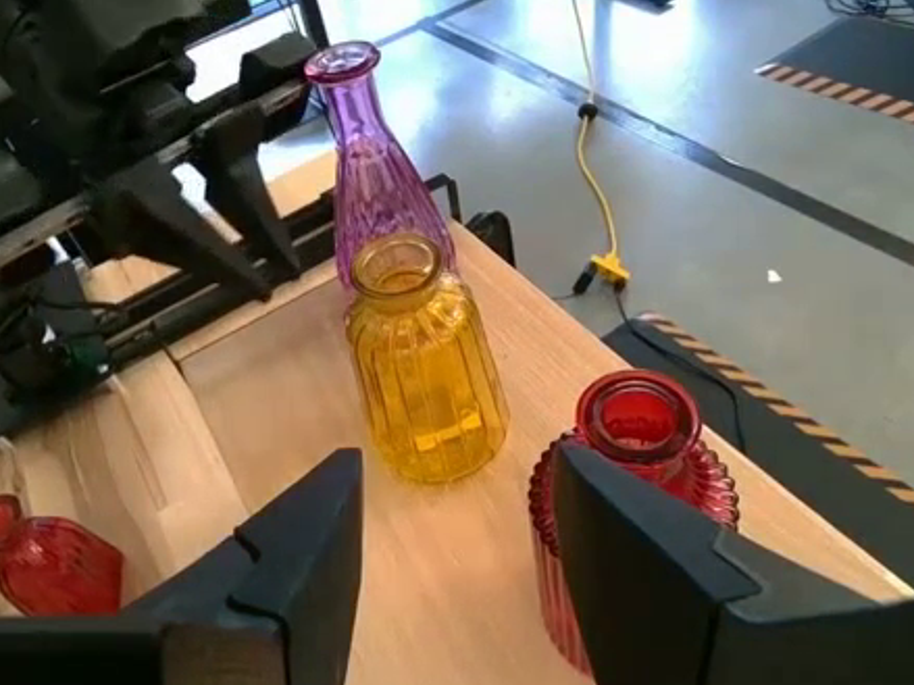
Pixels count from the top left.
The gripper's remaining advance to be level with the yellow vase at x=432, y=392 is 0.156 m.
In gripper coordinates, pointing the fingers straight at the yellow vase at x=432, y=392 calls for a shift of 0.003 m to the right and 0.054 m down.
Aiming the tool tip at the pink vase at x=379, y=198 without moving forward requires 0.020 m to the left and 0.011 m up.
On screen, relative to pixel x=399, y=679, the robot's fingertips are higher.
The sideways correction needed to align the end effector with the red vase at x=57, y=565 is 0.227 m to the left.
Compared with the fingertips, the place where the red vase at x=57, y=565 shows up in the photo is lower.
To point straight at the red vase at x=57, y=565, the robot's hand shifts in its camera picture down.
